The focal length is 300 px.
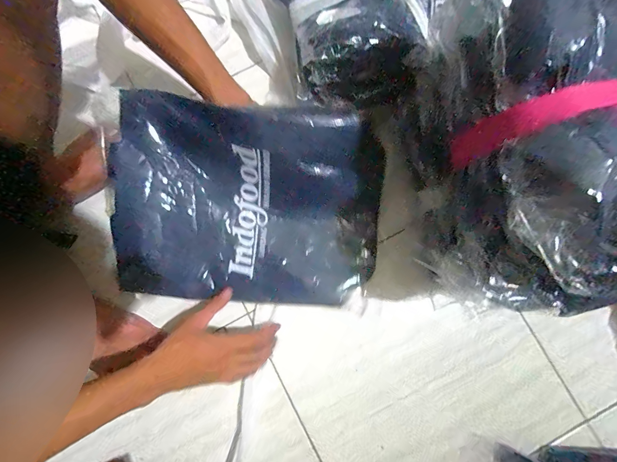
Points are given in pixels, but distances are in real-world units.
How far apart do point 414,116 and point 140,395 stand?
0.507 m

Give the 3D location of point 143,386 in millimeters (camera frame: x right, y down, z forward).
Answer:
(-202, 190, 366)

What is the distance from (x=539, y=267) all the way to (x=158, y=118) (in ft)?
1.627

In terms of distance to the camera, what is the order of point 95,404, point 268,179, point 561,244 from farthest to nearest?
point 268,179, point 95,404, point 561,244

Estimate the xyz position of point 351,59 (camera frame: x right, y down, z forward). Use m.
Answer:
(0.057, -0.231, 0.403)

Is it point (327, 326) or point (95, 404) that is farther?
point (327, 326)

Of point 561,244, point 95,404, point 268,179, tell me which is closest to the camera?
point 561,244

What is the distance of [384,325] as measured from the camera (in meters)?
0.492

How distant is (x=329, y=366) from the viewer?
19.39 inches

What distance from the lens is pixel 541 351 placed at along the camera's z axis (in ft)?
1.597

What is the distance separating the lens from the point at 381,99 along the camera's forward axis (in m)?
0.433

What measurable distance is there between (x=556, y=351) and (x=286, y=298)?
44.4 centimetres

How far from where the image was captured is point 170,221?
1.519ft

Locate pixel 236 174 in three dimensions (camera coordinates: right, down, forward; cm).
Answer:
(-11.3, -8.9, 46.7)

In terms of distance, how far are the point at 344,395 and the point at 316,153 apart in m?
0.389

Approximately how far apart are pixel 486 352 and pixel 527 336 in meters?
0.072

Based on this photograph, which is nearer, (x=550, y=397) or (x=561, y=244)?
(x=561, y=244)

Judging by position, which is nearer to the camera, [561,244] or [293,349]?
[561,244]

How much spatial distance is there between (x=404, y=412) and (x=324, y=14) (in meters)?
0.635

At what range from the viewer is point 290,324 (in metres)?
0.496

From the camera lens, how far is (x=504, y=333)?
1.616ft

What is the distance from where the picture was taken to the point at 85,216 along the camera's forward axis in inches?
20.70

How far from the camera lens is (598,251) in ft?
0.689
